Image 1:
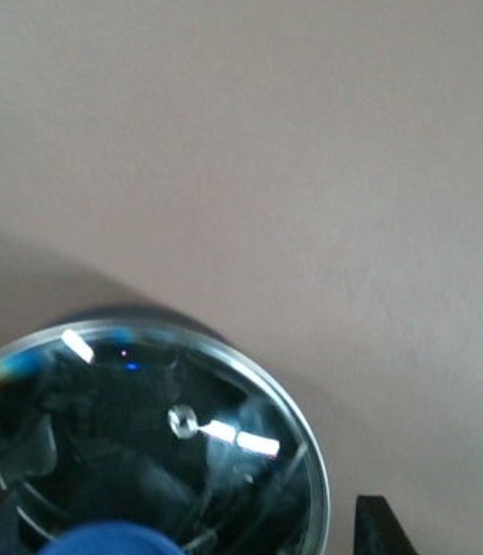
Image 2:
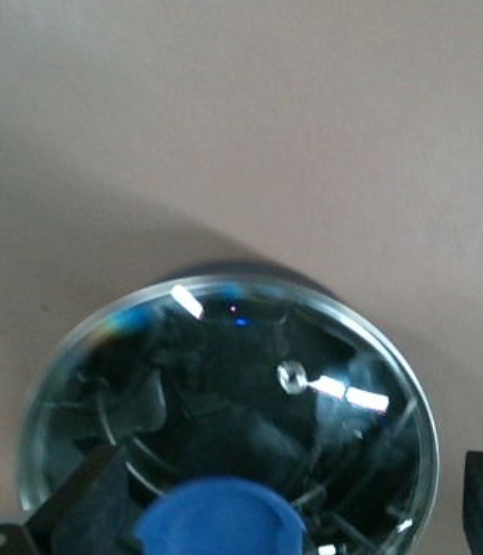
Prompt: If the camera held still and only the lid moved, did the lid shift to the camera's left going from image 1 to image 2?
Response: no

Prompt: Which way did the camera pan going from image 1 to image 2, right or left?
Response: left

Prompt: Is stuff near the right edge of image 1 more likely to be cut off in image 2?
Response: yes

